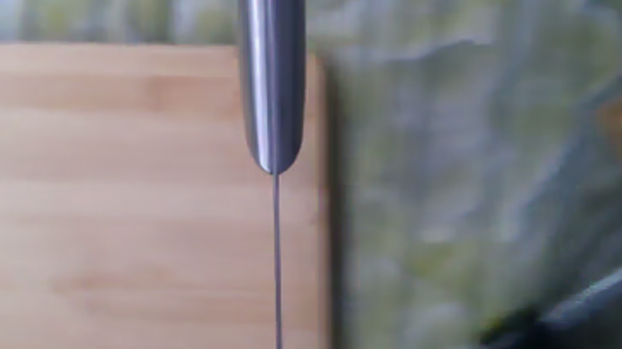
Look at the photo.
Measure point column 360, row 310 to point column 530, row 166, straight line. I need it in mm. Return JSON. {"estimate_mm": 128}
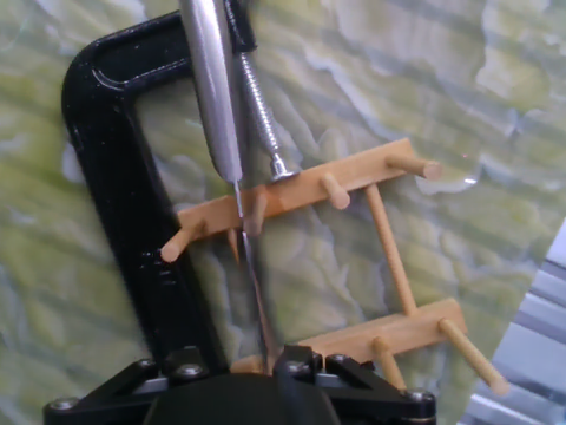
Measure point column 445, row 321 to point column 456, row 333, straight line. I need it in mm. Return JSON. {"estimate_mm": 20}
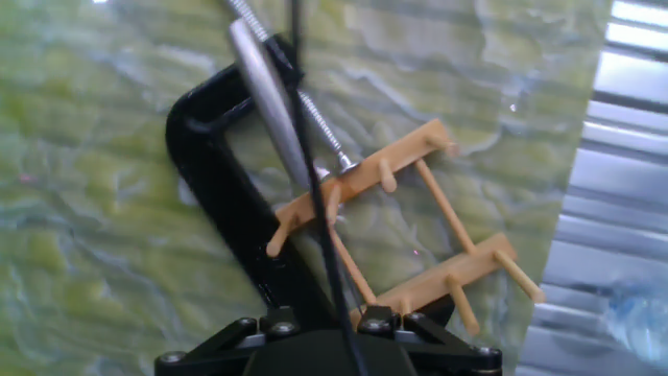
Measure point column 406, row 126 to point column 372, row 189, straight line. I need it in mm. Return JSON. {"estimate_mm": 61}
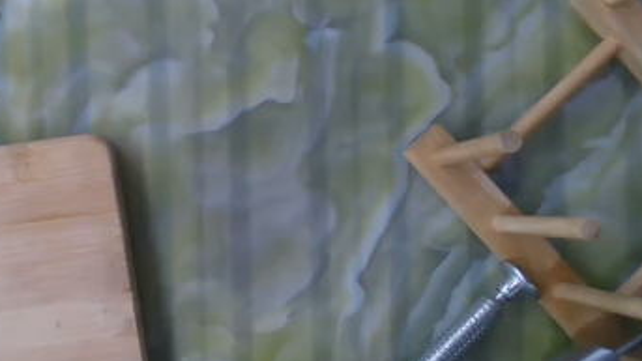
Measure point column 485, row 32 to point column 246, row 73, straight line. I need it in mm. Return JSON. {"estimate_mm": 123}
